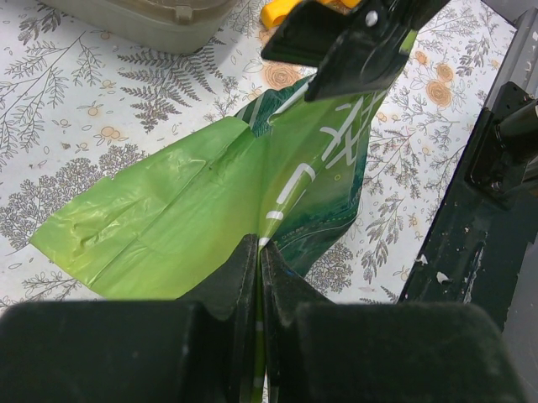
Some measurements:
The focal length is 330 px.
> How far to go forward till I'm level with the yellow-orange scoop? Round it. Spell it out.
thirty-two centimetres
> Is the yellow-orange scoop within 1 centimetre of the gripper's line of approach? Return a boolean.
false
